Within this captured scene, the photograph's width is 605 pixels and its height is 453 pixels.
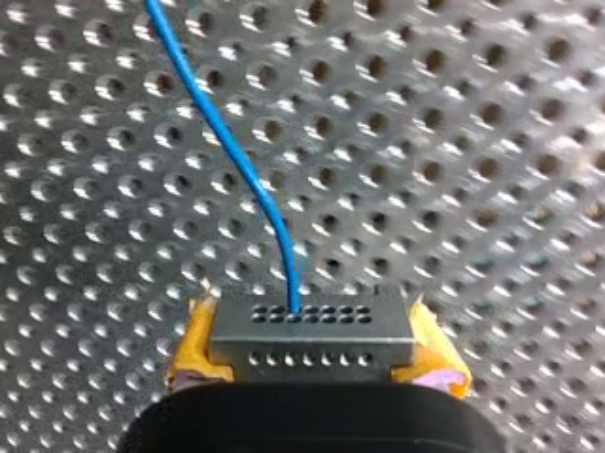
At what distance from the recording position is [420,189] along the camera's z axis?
0.218 meters

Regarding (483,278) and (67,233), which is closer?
(483,278)

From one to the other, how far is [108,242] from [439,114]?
0.488 feet

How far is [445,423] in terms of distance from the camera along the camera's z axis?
0.265 ft

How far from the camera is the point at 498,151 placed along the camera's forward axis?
208 mm

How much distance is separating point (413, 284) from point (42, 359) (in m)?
0.186

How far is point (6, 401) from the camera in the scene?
0.298 m

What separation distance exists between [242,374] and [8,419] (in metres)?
0.243

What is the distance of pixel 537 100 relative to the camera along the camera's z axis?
199 mm

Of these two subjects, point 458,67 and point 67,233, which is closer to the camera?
point 458,67

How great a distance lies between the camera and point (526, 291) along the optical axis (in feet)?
0.747

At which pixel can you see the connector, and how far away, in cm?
(312,331), 12.1 cm

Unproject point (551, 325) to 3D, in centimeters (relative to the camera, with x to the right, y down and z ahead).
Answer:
(10.2, 4.1, 23.2)

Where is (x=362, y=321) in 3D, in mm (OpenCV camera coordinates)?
(13, 21, 127)

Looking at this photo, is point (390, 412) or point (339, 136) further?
point (339, 136)

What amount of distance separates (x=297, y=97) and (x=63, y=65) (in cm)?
9.1

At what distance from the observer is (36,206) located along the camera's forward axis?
0.248 meters

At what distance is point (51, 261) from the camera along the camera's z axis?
0.846ft
